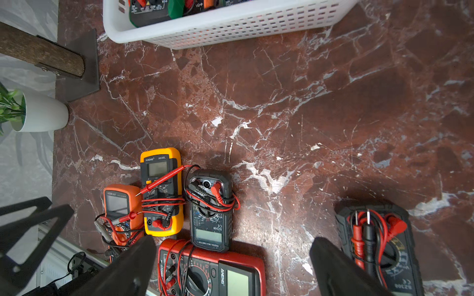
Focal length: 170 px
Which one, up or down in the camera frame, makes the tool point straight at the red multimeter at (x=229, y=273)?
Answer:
down
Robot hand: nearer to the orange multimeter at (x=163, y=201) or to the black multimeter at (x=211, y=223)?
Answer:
black multimeter
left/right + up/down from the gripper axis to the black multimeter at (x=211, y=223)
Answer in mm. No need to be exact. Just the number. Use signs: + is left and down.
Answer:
(32, 121)
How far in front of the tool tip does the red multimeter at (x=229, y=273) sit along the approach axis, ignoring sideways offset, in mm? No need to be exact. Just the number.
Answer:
81
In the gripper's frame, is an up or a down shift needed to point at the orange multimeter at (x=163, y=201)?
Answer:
down
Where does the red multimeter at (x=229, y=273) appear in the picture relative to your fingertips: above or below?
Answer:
below
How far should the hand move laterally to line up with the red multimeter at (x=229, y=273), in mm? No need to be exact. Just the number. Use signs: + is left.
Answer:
4
